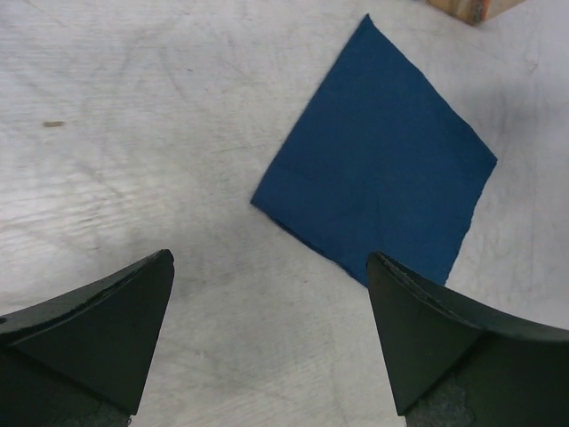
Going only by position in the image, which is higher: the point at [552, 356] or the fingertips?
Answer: The fingertips
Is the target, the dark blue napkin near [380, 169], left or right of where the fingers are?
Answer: Right
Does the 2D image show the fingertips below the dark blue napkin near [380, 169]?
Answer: Yes
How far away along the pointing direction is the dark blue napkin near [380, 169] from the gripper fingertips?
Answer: 142 millimetres
